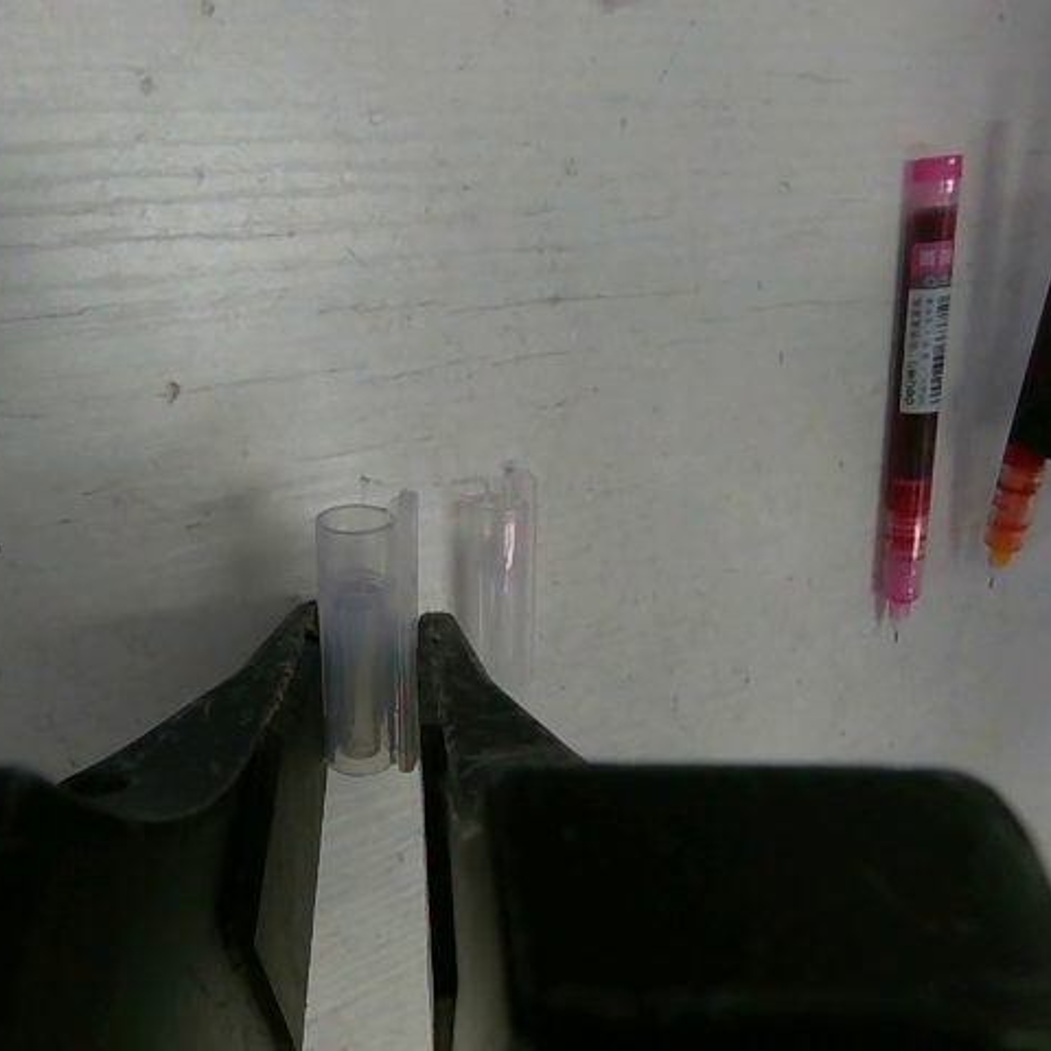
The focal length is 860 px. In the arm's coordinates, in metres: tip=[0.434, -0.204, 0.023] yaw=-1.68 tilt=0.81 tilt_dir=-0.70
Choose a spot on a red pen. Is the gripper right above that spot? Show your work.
Red pen: pixel (933, 176)
Where the gripper would land: (358, 618)
Error right in the image ≈ 0.142 m
Error up in the image ≈ 0.084 m
Image right, in the arm's axes = (cos(yaw), sin(yaw)) = (cos(-1.68), sin(-1.68)) = (-0.109, -0.994)
Image up, in the arm's axes = (-sin(yaw), cos(yaw)) = (0.994, -0.109)
Move = error right × image right + error up × image up = 0.142 × (-0.109, -0.994) + 0.084 × (0.994, -0.109) = (0.068, -0.150) m
New position = tip + move = (0.434, -0.204) + (0.068, -0.150) = (0.502, -0.354) m
Length of the move = √(0.068² + (-0.150)²) = 0.165 m
Lined up (within 0.02 m)? 0.165 ≥ 0.02, so no
